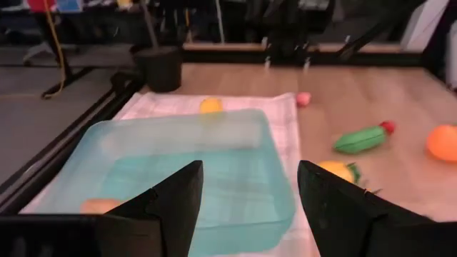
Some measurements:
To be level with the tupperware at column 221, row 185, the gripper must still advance 17.7 centimetres.
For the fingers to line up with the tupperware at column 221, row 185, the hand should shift 2.3 centimetres left.
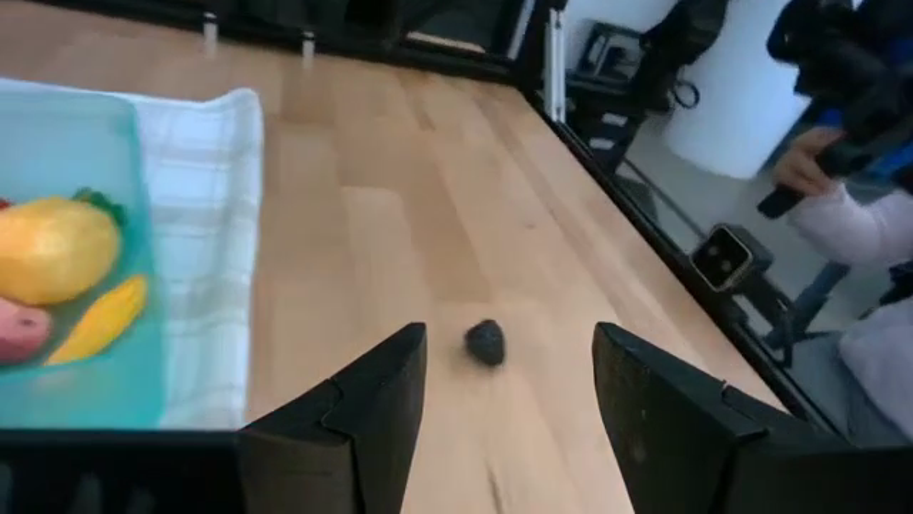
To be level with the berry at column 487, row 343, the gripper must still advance 13.9 centimetres.
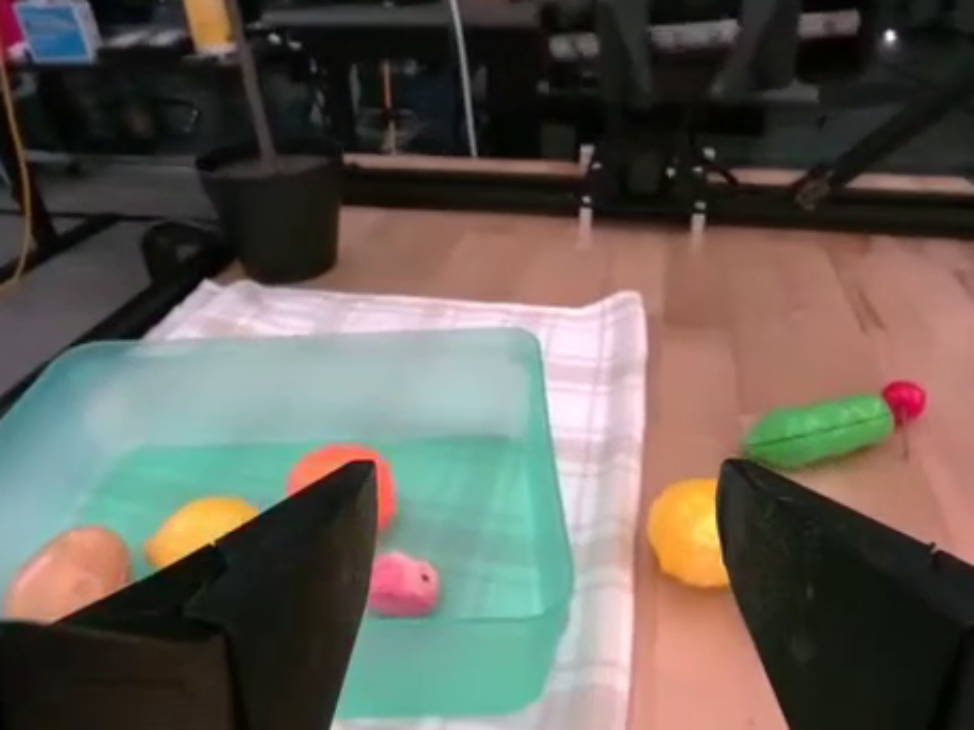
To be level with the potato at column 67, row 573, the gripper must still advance 13.0 centimetres.
